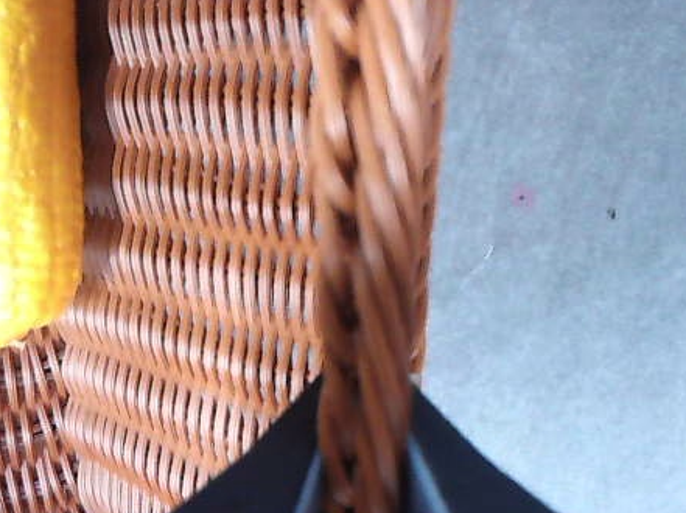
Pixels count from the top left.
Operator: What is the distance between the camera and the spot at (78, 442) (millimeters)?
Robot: 238 mm
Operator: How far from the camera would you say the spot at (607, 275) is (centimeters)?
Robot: 29.5 cm
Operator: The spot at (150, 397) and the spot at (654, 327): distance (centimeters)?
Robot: 20.5 cm
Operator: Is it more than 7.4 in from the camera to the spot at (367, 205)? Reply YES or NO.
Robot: NO
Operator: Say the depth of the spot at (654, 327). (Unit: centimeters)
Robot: 29.1 cm
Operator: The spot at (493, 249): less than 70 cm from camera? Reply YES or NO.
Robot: YES
